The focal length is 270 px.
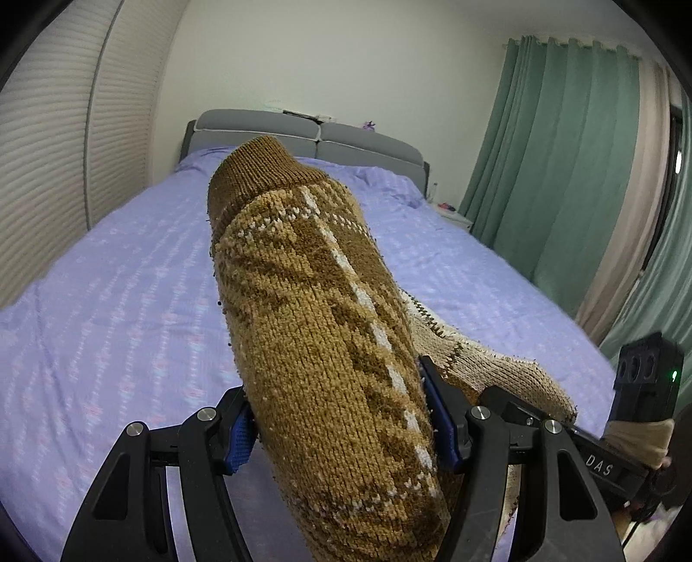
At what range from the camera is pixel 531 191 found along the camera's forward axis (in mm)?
1527

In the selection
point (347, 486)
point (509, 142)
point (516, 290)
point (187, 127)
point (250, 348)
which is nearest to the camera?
point (347, 486)

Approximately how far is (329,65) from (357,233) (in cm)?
215.6

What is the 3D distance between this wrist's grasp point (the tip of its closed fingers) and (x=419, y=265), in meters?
0.640

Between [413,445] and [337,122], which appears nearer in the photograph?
[413,445]

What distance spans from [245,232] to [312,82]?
209.4 cm

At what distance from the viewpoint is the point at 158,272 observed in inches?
16.70

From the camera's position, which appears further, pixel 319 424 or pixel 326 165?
pixel 326 165

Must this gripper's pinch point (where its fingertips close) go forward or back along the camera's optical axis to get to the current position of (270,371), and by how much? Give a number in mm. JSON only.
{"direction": "back", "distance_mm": 58}

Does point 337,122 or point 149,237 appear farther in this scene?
point 337,122

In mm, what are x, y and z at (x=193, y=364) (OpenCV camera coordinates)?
(-198, 94, 297)

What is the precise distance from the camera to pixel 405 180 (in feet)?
4.622

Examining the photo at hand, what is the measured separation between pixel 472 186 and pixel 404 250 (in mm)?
1911

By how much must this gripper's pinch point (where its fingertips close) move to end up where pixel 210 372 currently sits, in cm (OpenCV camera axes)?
(-17.2, 6.7, 16.7)

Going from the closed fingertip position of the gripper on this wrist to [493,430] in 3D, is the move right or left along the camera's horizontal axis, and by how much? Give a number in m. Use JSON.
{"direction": "right", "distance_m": 0.045}

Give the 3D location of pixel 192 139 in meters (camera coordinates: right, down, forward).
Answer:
(-0.975, -0.981, 1.282)

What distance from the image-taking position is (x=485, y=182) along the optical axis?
196.9 centimetres

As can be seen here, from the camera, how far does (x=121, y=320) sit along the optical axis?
1.000 feet

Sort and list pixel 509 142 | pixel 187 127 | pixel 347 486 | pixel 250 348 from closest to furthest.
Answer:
pixel 347 486
pixel 250 348
pixel 187 127
pixel 509 142

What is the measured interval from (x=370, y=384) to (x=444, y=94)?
98.92 inches

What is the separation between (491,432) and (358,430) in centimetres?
4.0

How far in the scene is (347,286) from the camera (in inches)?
3.09

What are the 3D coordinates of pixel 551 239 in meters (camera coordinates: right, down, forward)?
(1.433, -0.370, 1.400)

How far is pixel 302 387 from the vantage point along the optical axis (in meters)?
0.069

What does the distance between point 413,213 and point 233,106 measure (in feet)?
4.920

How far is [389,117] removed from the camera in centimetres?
177.7

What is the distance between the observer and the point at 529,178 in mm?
1529
